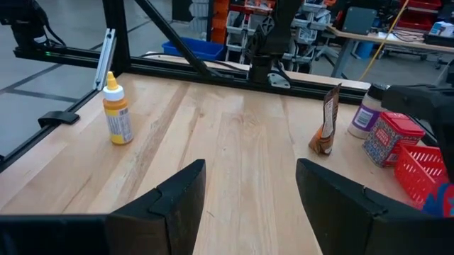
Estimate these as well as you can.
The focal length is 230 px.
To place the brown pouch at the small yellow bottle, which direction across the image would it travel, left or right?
left

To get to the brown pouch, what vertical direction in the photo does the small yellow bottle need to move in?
down

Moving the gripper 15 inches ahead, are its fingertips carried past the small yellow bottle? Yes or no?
yes

